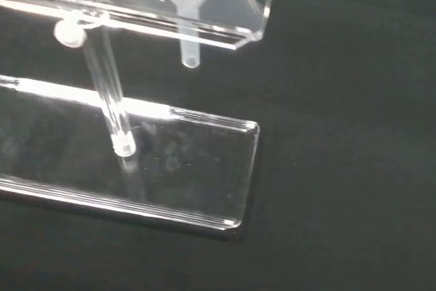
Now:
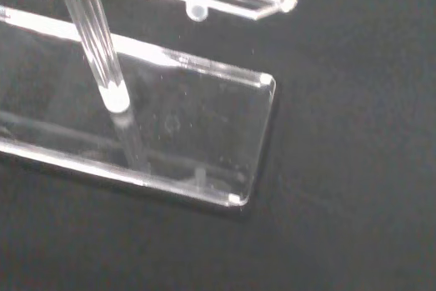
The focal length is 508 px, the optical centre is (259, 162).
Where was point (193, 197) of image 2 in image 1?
[193, 224]
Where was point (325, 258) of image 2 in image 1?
[311, 270]
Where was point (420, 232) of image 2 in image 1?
[393, 244]
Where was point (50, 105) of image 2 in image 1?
[67, 155]
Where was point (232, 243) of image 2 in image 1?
[228, 262]
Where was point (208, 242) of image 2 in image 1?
[208, 261]
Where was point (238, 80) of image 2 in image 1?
[227, 127]
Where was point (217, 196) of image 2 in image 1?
[213, 222]
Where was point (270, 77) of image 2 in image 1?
[254, 123]
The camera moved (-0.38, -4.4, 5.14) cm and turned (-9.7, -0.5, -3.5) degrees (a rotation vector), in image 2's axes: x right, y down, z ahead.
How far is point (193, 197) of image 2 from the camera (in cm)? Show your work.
In image 1: (193, 224)
Lens distortion: small
With the camera's turn undone = (193, 224) rotated by (9.7, 0.5, 3.5) degrees = (197, 134)
Disparity in y = 134 − 197 = -63 px
Pixels from centre = 134 − 162 = -28 px
Depth = (focal length × move down − pixels from centre × move ahead) ÷ disparity = (508 × (-4.4) − (-28) × 5.14) ÷ (-63) = (-2235.2 − (-143.92)) ÷ (-63) = -2091.28 ÷ (-63) = 33.2 cm
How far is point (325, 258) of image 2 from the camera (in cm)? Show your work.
In image 1: (311, 270)
Lens distortion: small
With the camera's turn undone = (311, 270) rotated by (9.7, 0.5, 3.5) degrees = (310, 186)
Disparity in y = 186 − 258 = -72 px
Pixels from centre = 186 − 162 = 24 px
Depth = (focal length × move down − pixels from centre × move ahead) ÷ disparity = (508 × (-4.4) − 24 × 5.14) ÷ (-72) = (-2235.2 − 123.36) ÷ (-72) = -2358.56 ÷ (-72) = 32.8 cm
